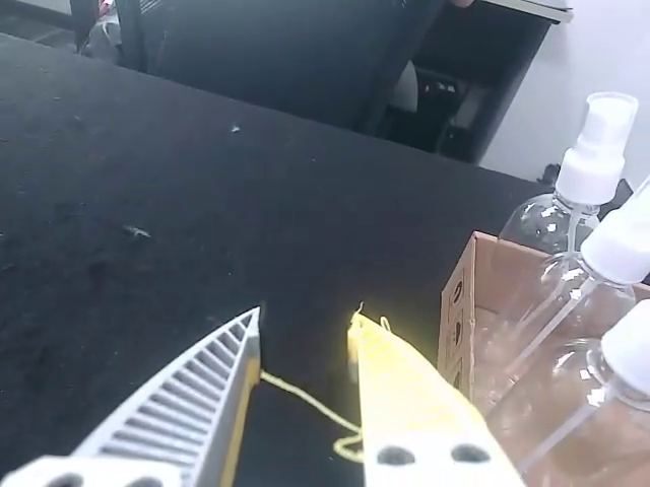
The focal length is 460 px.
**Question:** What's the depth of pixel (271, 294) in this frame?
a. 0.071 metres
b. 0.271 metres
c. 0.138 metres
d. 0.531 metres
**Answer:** b

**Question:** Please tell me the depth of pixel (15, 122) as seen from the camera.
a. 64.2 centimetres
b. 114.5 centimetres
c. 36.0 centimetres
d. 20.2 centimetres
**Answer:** c

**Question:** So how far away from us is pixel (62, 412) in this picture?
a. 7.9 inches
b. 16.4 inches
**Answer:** a

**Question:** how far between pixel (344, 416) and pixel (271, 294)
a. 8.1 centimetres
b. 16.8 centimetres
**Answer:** a

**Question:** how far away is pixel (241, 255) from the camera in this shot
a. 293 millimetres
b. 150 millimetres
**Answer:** a

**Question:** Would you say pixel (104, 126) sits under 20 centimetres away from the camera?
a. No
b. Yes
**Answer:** a

